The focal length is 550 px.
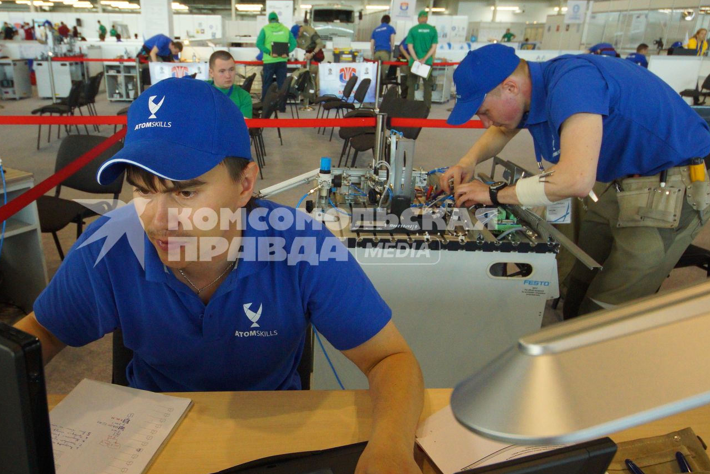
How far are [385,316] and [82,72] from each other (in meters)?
10.2

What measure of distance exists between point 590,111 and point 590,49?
355 inches

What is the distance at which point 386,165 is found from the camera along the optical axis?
2.12 m

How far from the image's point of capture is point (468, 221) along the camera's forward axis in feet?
6.48

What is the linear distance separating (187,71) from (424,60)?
378cm

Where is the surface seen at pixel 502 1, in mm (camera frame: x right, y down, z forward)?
(4240, -6888, 16740)

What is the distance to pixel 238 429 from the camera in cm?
97

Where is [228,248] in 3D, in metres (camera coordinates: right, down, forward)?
(-0.24, 0.02, 1.02)

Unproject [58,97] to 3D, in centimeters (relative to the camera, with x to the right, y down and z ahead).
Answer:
(-500, -235, 868)

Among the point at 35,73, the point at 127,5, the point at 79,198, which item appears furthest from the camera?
the point at 127,5

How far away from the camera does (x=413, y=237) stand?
6.13ft

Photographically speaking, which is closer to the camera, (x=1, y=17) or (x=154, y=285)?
(x=154, y=285)

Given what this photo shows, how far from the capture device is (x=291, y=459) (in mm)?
824

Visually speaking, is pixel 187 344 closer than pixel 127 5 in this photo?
Yes

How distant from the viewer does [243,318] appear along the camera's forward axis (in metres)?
1.09

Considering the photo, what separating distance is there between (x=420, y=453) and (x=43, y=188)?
75.2 inches

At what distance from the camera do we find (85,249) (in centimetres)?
100

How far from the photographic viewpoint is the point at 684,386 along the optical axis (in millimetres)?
246

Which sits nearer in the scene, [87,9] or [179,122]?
[179,122]

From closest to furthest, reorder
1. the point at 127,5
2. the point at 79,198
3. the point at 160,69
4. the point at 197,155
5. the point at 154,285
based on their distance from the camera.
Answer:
the point at 197,155 < the point at 154,285 < the point at 79,198 < the point at 160,69 < the point at 127,5

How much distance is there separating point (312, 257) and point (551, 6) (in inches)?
713

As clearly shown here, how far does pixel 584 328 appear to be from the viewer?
27cm

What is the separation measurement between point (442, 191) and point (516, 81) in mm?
473
